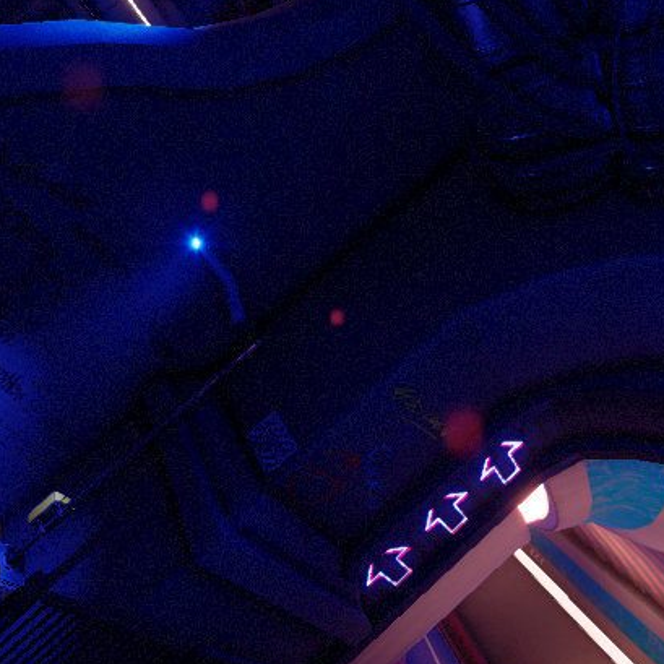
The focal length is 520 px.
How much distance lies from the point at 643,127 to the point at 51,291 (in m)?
8.52

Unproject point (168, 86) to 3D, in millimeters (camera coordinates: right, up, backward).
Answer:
(-2294, 3425, -6676)

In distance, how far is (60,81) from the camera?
19.8 ft

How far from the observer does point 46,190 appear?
687cm

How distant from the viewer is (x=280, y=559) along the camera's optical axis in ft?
25.7

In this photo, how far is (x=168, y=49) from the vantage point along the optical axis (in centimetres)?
644

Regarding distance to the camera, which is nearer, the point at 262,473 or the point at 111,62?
the point at 111,62

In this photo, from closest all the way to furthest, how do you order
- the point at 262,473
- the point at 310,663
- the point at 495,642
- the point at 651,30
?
1. the point at 651,30
2. the point at 262,473
3. the point at 310,663
4. the point at 495,642

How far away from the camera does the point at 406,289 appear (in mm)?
8643

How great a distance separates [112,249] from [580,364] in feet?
25.6

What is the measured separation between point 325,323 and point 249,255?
1804mm

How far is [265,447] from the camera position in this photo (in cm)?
813

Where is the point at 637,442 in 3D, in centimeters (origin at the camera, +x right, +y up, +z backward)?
(549, -191, -1042)

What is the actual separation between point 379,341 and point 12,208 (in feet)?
18.8

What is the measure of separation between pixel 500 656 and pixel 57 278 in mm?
42725

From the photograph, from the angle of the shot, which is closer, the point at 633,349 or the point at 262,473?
the point at 262,473

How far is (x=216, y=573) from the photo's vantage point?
696cm

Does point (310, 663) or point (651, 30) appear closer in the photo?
point (651, 30)

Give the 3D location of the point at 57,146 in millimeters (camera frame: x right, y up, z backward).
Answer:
(-3848, 2593, -6656)

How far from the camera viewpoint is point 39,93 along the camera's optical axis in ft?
19.6

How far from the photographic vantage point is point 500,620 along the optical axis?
4214cm

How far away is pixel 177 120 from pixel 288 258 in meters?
3.20

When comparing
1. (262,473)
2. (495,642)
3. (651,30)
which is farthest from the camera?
(495,642)
